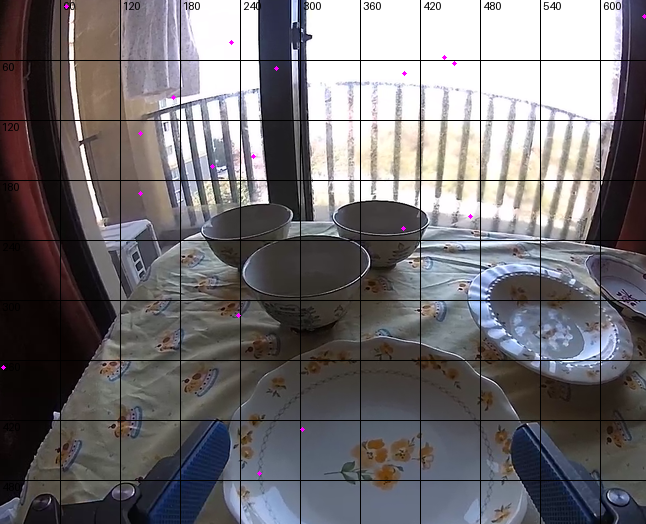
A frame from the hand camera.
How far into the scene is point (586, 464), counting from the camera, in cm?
Roughly 17.3 centimeters.
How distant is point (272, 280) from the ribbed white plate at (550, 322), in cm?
I'd say 32.1 centimeters.
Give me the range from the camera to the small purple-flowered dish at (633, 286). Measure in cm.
37.3 centimeters, roughly.
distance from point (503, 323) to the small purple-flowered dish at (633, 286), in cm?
It comes to 30.6 centimeters.
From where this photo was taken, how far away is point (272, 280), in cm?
Depth: 36.0 centimeters.
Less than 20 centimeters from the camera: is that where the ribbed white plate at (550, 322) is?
No
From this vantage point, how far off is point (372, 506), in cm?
Roughly 18.0 centimeters.
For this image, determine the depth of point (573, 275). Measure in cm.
The camera is 41.7 centimeters from point (573, 275).
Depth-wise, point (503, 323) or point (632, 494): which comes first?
I'd say point (632, 494).
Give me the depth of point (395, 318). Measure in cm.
It's about 35.3 centimeters away.
